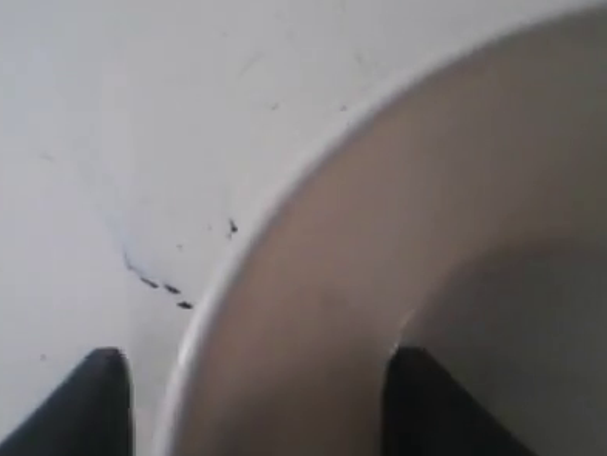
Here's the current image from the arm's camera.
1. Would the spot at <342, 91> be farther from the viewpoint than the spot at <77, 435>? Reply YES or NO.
YES
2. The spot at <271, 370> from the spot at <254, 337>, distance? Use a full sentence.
In the real scene, the spot at <271, 370> and the spot at <254, 337> are separated by 6 millimetres, point to point.
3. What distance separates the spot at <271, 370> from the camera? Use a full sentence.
Seen from the camera, the spot at <271, 370> lies at a depth of 131 millimetres.
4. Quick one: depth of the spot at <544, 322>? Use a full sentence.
The estimated depth of the spot at <544, 322> from the camera is 138 millimetres.
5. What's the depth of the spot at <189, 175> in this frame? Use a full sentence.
The picture puts the spot at <189, 175> at a depth of 136 millimetres.
